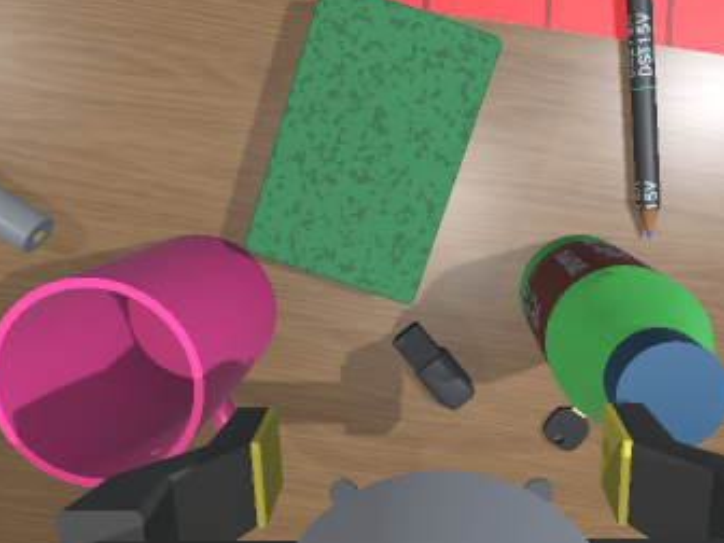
The camera's distance to the mug at 123,363 comes out to 0.285 m.
Seen from the camera, pixel 475,455 lies at a depth of 0.299 m.
Straight-line distance, the mug at 123,363 to the sponge at 371,141: 0.142 m.
As the crow flies, the key at 565,427 to the bottle at 623,337 is 0.123 m.
The estimated depth of the pen at 641,52 from the camera is 0.246 m.
